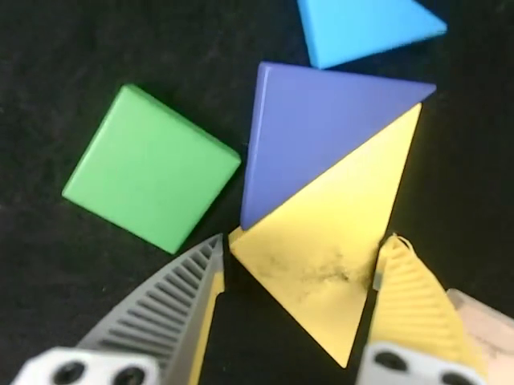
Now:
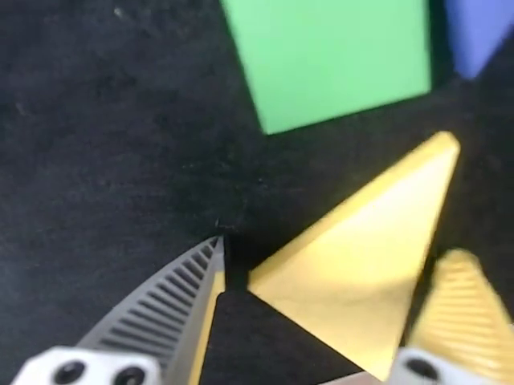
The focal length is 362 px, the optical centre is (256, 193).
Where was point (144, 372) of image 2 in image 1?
on the gripper
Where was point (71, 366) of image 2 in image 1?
on the gripper
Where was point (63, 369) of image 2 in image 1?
on the gripper
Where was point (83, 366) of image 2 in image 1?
on the gripper
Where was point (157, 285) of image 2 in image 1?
on the gripper
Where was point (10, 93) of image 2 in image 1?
out of view
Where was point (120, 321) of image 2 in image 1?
on the gripper
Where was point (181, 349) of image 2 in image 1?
on the gripper
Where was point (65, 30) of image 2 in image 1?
out of view
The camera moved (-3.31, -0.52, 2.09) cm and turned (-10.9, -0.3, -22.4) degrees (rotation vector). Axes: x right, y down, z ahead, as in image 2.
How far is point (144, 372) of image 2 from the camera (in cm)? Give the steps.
In image 1: it moves with the camera, so can't triangulate
Depth by eye: about 7.1 cm
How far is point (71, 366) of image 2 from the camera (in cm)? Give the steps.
In image 1: it moves with the camera, so can't triangulate
Depth by eye: about 7.2 cm
